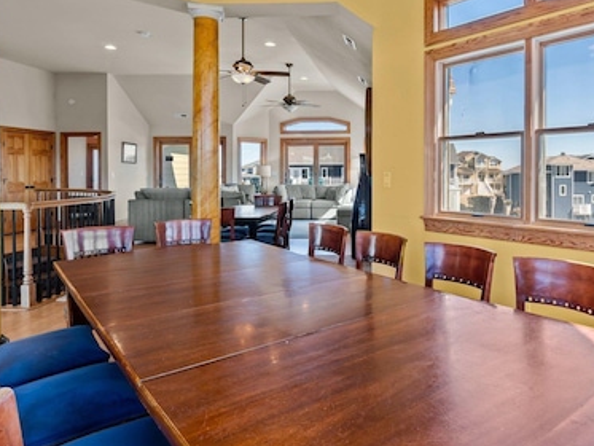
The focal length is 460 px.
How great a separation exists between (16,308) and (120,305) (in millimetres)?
3545

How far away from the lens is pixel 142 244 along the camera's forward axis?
7.86 meters

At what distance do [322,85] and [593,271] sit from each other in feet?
34.2

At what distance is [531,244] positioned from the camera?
105 inches

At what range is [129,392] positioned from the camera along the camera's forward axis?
1649mm

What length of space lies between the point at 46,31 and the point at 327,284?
6875 mm

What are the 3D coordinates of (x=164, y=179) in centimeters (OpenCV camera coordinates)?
(-310, -111, 1168)

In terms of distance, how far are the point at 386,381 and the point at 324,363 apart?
0.17m

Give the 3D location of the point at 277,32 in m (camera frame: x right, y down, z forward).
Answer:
(-0.26, -2.86, 6.76)

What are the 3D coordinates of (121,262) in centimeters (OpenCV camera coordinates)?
(-85, 18, 248)

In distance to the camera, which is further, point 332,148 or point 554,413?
point 332,148

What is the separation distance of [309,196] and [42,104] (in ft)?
19.0

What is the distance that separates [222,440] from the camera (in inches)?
33.8

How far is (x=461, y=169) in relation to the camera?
3.26m

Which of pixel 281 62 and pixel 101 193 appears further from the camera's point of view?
pixel 281 62

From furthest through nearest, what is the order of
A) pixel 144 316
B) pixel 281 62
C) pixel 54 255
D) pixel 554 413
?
1. pixel 281 62
2. pixel 54 255
3. pixel 144 316
4. pixel 554 413

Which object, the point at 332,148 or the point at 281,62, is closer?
the point at 281,62

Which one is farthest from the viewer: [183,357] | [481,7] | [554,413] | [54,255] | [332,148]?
[332,148]

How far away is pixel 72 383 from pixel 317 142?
11.1 metres

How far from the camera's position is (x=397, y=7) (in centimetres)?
349

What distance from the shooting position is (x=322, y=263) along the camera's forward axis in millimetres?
2366

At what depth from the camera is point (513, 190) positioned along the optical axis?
2.89 metres

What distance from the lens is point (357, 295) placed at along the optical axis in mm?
1744
